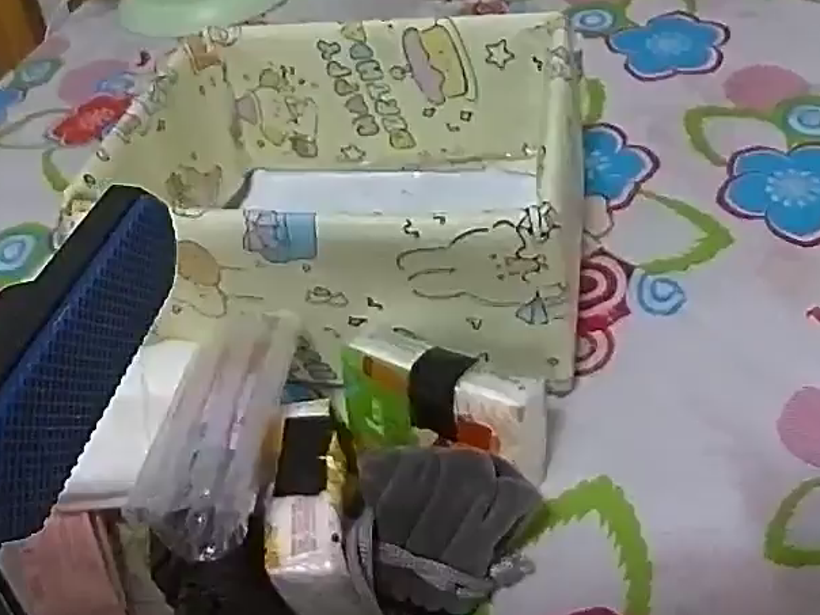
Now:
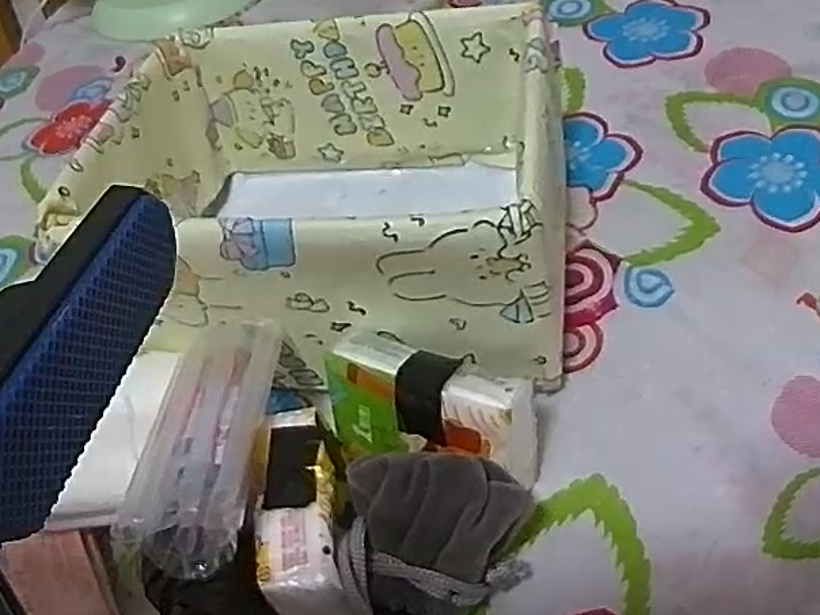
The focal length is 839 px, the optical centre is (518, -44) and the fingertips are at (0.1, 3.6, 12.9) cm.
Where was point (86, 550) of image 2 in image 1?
[94, 531]
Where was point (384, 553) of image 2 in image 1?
[392, 544]
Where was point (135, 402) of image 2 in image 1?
[151, 387]
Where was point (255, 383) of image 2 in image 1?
[272, 373]
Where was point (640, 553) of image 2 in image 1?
[643, 553]
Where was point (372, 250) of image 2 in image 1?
[393, 247]
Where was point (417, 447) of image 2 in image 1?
[428, 441]
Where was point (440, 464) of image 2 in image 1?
[450, 459]
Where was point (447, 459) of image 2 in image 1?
[457, 454]
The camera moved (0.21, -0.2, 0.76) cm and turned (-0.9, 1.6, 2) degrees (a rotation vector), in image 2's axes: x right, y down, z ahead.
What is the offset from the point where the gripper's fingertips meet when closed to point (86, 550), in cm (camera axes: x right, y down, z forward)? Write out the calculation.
Same point in image 1: (94, 531)
Lens distortion: too large to triangulate
Estimated depth ~ 21.6 cm
Right of the camera ~ -15.7 cm
Down from the camera ~ 21.5 cm
Offset = (right, down, depth) - fingertips = (-15.7, 21.5, 21.6) - (0.1, 3.6, 12.9) = (-15.8, 17.9, 8.7) cm
Between the fingers? no
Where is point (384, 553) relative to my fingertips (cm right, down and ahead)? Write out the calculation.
Same point in image 1: (392, 544)
Lens distortion: too large to triangulate
Estimated depth ~ 20.3 cm
Right of the camera ~ -4.0 cm
Down from the camera ~ 17.9 cm
Offset = (right, down, depth) - fingertips = (-4.0, 17.9, 20.3) - (0.1, 3.6, 12.9) = (-4.1, 14.3, 7.4) cm
Between the fingers? no
